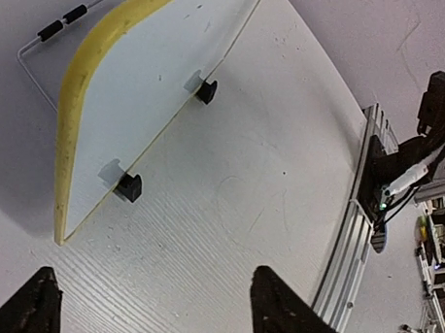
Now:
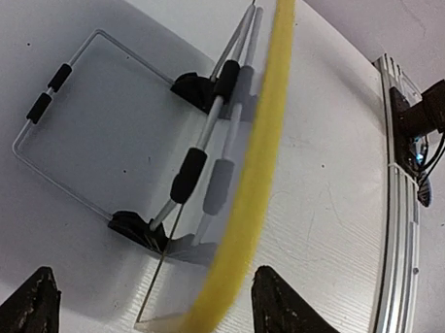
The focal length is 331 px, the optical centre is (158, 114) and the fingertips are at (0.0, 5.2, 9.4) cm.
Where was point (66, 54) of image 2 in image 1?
out of view
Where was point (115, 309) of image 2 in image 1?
[46, 226]
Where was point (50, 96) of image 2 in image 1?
[62, 25]
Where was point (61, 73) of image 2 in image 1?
[77, 11]
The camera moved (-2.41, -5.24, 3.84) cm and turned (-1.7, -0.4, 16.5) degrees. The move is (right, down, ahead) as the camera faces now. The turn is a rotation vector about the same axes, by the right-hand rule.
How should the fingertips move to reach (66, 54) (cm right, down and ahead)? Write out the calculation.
In image 1: out of view, so can't triangulate
Depth ≈ 31.3 cm
Right of the camera ≈ -9.1 cm
Down from the camera ≈ -5.8 cm
From the fingertips = (right, down, depth) − fingertips = (-9.1, -5.8, 31.3) − (0.0, 5.2, 9.4) = (-9.1, -11.0, 21.9) cm
If I closed now, would that point be between the fingertips? no
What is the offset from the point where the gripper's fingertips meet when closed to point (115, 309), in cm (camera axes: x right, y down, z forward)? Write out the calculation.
In image 1: (46, 226)
Lens distortion: too large to triangulate
Depth ≈ 22.4 cm
Right of the camera ≈ -3.4 cm
Down from the camera ≈ 15.1 cm
From the fingertips = (right, down, depth) − fingertips = (-3.4, 15.1, 22.4) − (0.0, 5.2, 9.4) = (-3.4, 9.9, 13.0) cm
If I closed now, would that point be between the fingertips? no
